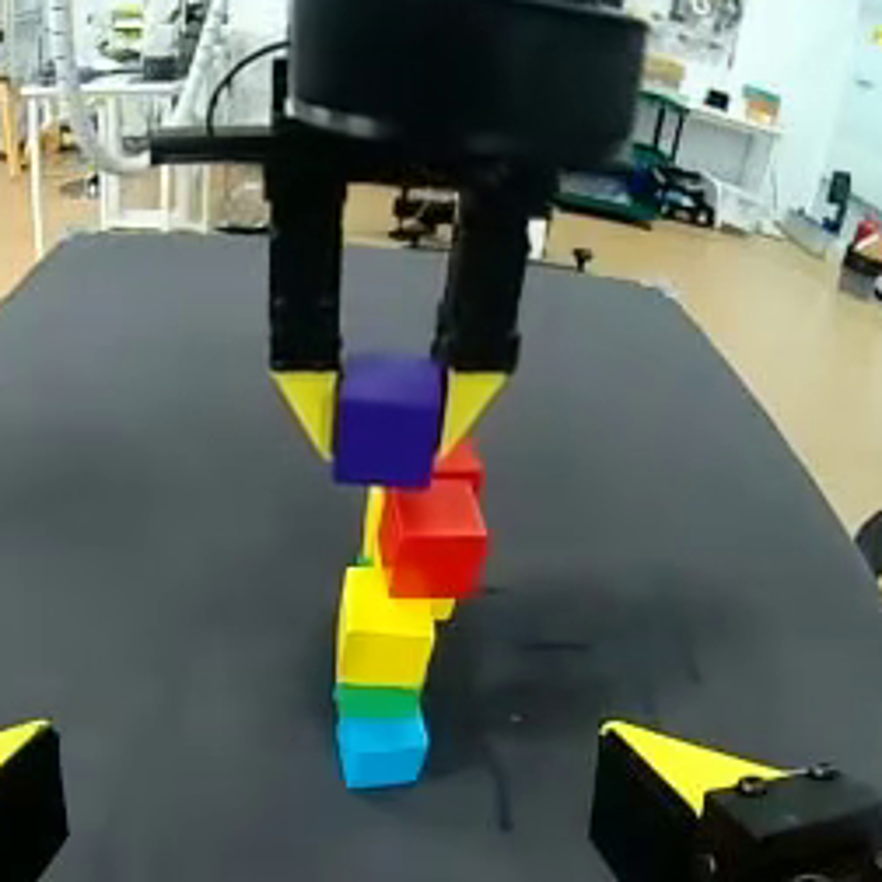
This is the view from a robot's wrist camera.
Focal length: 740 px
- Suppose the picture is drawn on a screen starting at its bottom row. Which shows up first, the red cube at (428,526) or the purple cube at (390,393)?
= the red cube
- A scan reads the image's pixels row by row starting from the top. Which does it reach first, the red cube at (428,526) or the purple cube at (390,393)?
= the purple cube
